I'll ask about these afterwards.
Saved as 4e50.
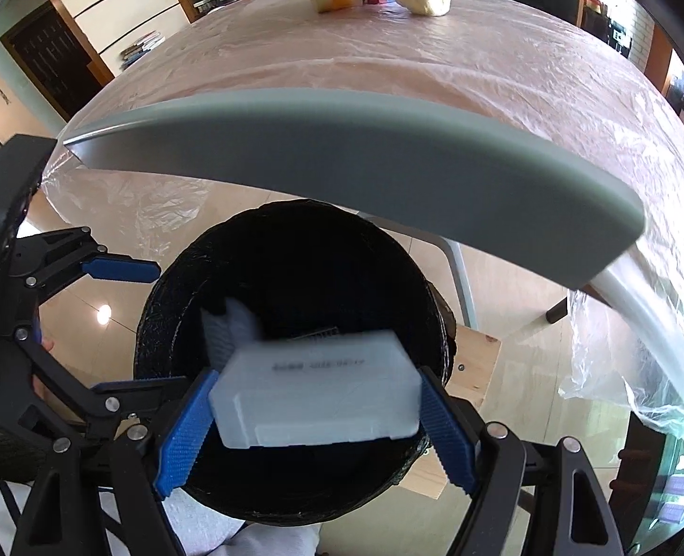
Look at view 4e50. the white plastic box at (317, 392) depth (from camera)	9.7 cm
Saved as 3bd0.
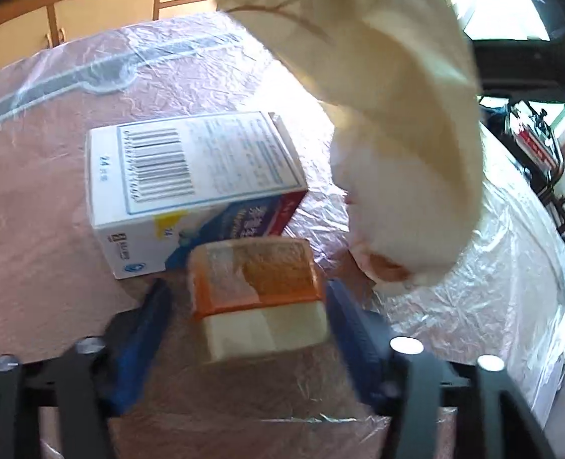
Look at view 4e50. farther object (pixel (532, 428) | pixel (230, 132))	Pixel (532, 428)
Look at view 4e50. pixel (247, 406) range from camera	9.3 cm
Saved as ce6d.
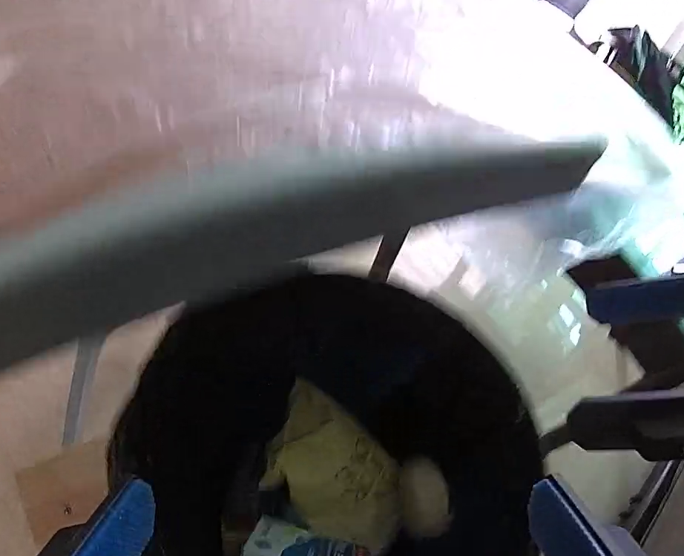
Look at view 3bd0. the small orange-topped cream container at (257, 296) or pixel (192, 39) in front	The small orange-topped cream container at (257, 296)
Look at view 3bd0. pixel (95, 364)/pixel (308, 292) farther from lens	Pixel (308, 292)
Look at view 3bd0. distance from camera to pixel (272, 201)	11.0 cm
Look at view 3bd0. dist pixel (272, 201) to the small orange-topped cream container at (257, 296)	3.4 cm
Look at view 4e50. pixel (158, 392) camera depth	11.3 cm
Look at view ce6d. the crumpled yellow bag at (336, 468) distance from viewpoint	30.1 cm
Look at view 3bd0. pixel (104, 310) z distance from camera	10.8 cm
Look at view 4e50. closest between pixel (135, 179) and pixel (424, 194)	Pixel (424, 194)
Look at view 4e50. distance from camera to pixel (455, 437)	7.3 cm
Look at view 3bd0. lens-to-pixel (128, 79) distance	17.6 cm
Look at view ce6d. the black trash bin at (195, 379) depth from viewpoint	24.6 cm
